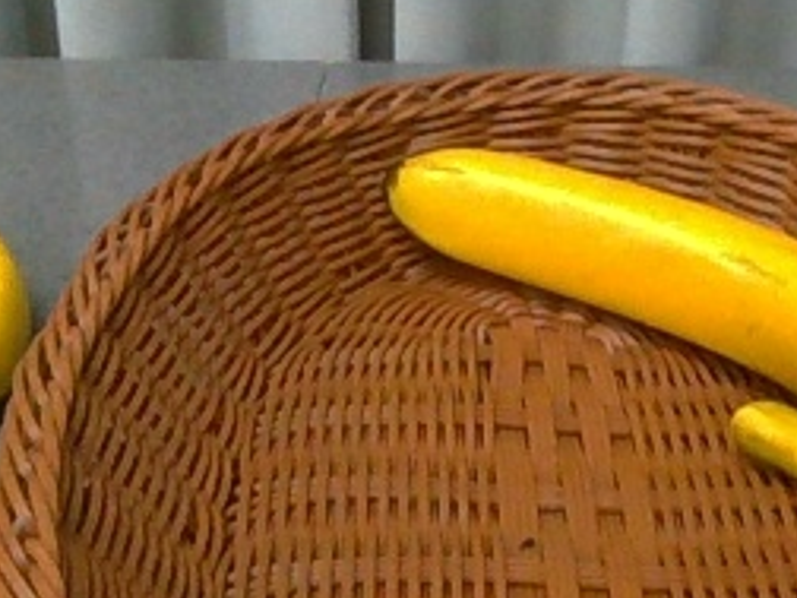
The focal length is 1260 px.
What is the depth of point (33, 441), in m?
0.267
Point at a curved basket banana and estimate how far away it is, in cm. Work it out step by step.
Position in the image: (634, 248)
Opposite edges: (655, 323), (706, 207)
Span in the image = sqrt((706 - 655)**2 + (323 - 207)**2) = 127 px
Actual span ~ 3.7 cm
Depth = focal length * actual span / span in the image = 1260 * 3.7 / 127 = 36.7 cm
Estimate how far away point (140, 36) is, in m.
0.646
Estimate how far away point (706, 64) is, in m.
0.641
